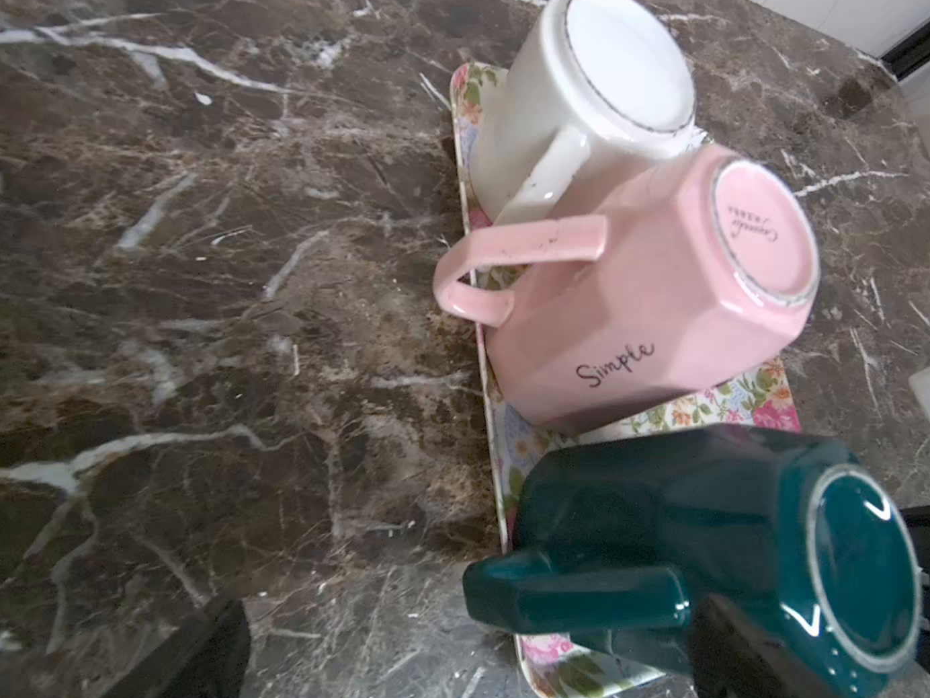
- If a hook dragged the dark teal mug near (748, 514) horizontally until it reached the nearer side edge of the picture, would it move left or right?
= right
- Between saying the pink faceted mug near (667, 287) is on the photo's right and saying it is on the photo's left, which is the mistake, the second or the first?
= the second
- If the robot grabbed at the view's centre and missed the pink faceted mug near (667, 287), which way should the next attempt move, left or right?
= right
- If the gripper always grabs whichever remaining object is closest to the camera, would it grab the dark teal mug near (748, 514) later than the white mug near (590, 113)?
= no
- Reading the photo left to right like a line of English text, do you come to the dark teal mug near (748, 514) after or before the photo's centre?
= after
